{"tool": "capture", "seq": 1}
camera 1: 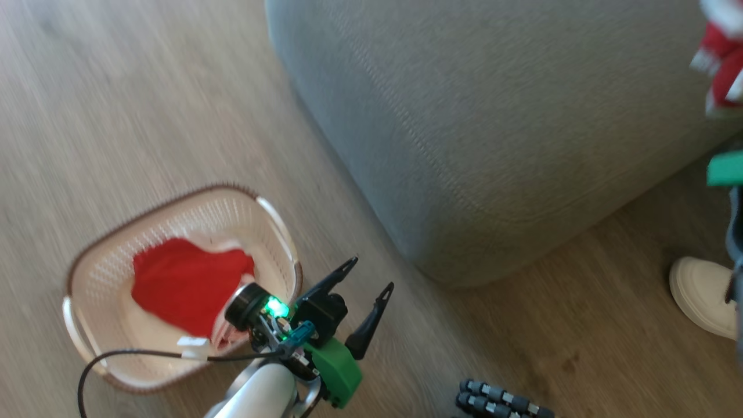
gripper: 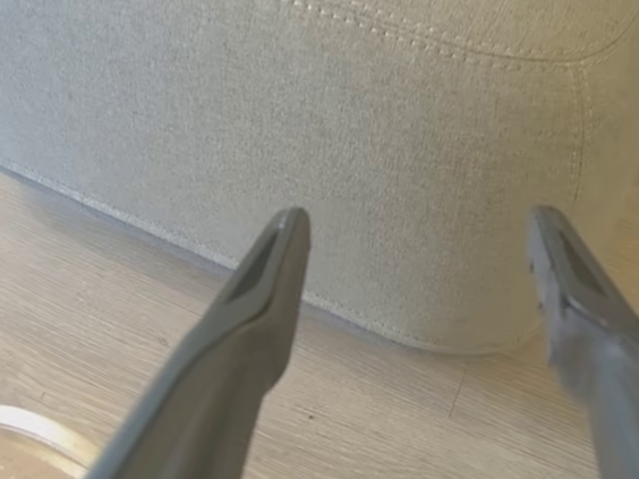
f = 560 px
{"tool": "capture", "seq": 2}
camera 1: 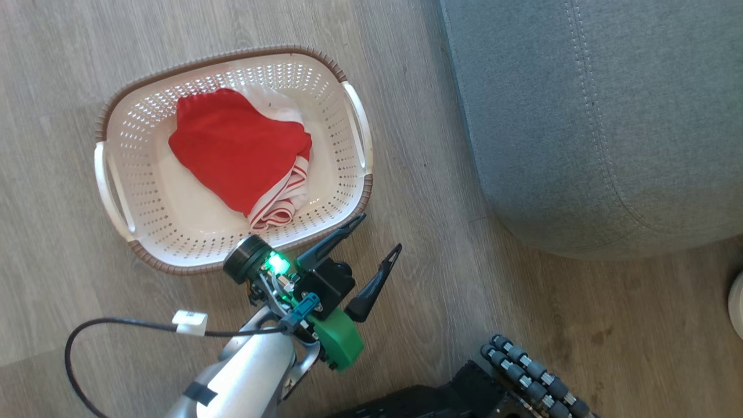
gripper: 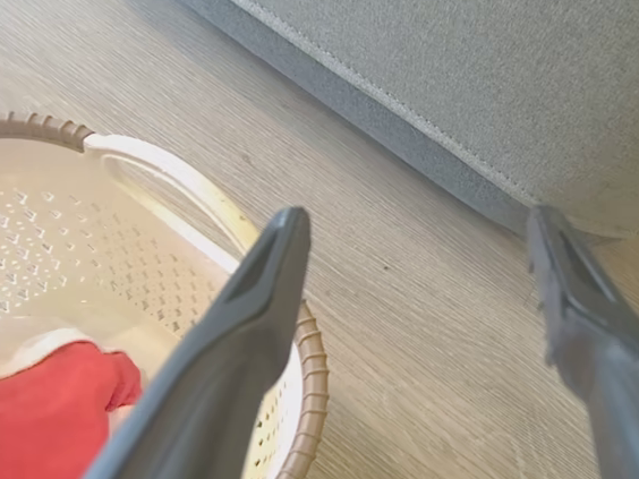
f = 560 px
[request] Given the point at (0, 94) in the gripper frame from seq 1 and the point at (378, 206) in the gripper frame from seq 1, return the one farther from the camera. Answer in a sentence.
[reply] That's the point at (0, 94) in the gripper frame from seq 1.
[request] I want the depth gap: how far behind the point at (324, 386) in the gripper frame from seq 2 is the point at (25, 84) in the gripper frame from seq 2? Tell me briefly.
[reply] Something like 9.7 inches.
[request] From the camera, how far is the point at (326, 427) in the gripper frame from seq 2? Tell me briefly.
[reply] Estimated at 15.1 inches.
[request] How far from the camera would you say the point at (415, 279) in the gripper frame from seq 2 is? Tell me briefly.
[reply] Depth: 17.2 inches.
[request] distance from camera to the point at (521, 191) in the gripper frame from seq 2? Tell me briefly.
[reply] Around 13.2 inches.
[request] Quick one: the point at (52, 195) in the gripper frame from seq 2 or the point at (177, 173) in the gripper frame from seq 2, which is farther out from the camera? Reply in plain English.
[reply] The point at (52, 195) in the gripper frame from seq 2, I'd say.
